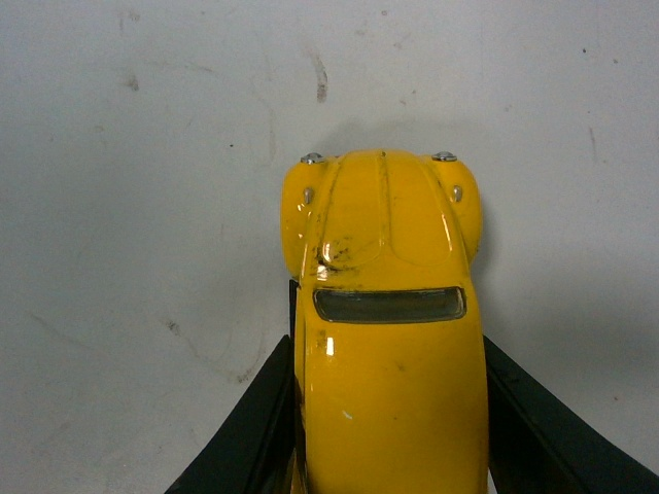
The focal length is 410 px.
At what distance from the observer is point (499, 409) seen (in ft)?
0.259

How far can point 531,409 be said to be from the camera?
71mm

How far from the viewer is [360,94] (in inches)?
4.71

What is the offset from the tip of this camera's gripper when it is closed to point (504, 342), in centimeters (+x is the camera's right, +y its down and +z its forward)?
(4.2, 0.3, 1.6)

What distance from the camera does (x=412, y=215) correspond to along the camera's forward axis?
0.089 metres

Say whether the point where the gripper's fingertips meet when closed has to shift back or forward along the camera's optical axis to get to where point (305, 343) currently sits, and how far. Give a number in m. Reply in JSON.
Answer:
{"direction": "back", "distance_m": 0.022}

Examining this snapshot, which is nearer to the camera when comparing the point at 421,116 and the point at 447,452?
the point at 447,452

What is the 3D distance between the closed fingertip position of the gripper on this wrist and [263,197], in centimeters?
4.8

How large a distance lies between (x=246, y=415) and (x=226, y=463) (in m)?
0.011

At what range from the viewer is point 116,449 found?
10.6 centimetres

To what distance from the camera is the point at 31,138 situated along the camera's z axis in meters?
0.111

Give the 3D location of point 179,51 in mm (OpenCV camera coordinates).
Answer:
(-43, -57, 116)

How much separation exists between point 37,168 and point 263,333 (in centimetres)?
7.6

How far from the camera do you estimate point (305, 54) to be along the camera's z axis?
0.392ft

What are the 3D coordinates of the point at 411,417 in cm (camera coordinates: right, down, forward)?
(1.5, 3.0, 7.3)

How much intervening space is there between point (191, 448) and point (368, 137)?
98 millimetres

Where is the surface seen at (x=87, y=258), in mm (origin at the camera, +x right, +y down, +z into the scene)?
(-66, 2, 110)

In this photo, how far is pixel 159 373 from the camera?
0.357 ft

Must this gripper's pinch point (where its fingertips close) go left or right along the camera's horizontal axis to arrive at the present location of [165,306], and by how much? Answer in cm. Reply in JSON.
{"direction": "left", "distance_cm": 5.2}

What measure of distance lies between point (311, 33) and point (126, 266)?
0.085 m

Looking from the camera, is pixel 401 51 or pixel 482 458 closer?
pixel 482 458

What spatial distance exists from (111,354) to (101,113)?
0.066 meters

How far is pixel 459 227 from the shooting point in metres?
0.093

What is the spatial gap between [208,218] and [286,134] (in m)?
0.033

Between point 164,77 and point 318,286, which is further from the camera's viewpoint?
point 164,77
